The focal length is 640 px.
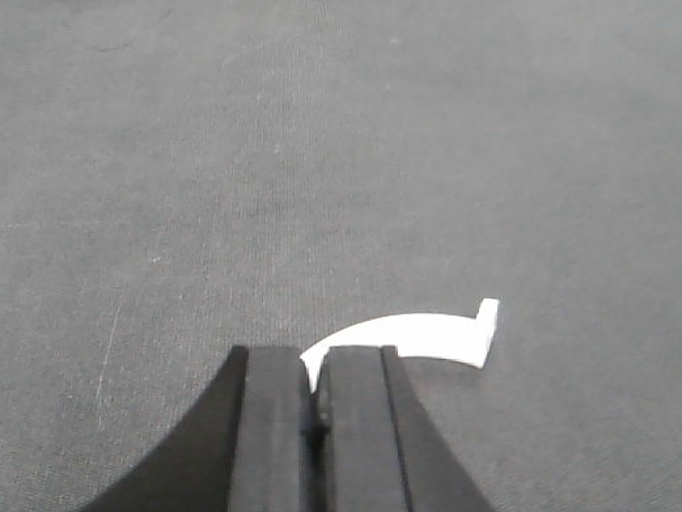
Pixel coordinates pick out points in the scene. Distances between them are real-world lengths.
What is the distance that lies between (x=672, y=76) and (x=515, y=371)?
318mm

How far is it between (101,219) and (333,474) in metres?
0.369

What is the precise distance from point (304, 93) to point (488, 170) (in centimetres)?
16.1

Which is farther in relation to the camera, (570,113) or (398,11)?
(398,11)

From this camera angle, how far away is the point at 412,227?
40.2cm

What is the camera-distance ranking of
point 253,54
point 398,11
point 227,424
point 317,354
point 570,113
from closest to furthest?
point 227,424
point 317,354
point 570,113
point 253,54
point 398,11

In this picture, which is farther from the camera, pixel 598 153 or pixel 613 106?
pixel 613 106

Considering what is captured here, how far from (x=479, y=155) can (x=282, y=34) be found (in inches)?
9.08

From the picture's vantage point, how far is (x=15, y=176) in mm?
443

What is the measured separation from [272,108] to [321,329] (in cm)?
21.3

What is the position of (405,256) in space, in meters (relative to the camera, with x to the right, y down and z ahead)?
(0.038, 0.000, 0.387)

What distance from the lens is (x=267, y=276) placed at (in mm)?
376

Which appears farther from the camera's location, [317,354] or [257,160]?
[257,160]

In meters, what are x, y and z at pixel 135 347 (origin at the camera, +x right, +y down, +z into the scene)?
(-0.109, 0.049, 0.343)

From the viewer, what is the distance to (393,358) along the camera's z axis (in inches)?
4.07

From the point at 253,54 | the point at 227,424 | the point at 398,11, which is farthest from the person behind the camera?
the point at 398,11

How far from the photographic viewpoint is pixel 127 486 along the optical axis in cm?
7.9

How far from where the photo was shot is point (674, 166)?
44.2 cm

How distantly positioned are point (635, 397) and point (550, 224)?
118 mm

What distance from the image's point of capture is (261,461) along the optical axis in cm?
8.0

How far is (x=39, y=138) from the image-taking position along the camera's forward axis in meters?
0.472

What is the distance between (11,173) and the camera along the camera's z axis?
17.50 inches

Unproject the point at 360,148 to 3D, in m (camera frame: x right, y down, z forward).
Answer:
(0.014, -0.077, 0.457)
